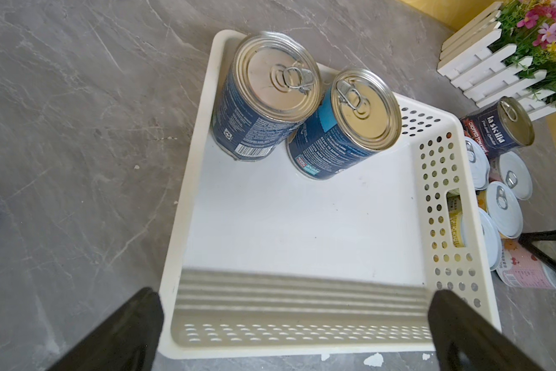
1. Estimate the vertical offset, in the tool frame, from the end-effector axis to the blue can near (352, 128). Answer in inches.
It's 0.8 in down.
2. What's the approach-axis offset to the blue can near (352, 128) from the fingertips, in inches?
Approx. 7.3 in.
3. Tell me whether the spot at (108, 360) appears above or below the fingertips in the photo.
The spot at (108, 360) appears below the fingertips in the photo.
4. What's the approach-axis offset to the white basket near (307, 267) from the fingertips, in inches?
Approx. 6.4 in.
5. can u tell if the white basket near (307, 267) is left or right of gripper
Going by the photo, right.
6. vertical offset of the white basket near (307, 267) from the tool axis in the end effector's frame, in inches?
Go 6.7 in down.
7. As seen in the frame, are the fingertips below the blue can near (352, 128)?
Yes.
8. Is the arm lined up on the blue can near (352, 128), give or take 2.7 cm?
no
